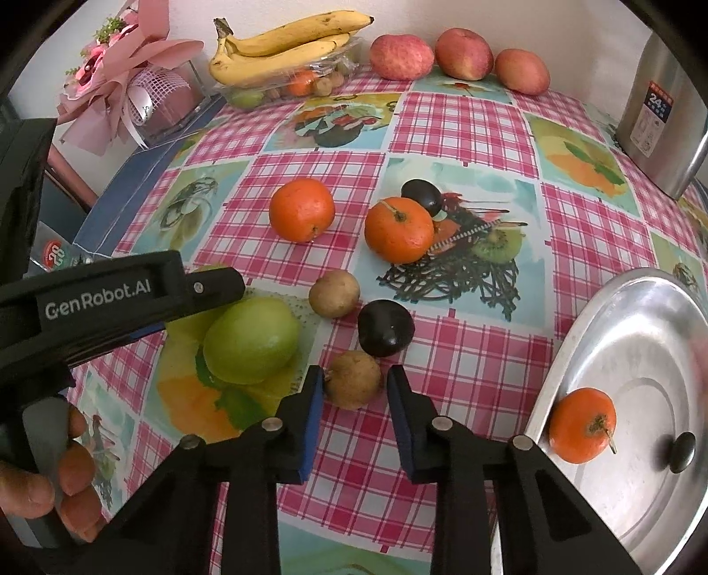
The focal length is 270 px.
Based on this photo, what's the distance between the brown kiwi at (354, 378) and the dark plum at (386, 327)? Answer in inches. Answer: 1.0 inches.
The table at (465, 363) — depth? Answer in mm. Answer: 124 millimeters.
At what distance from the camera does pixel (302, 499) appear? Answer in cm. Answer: 11.1 centimeters.
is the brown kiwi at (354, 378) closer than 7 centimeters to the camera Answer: No.
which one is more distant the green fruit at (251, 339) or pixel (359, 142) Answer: Pixel (359, 142).
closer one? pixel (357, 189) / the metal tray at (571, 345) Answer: The metal tray at (571, 345).
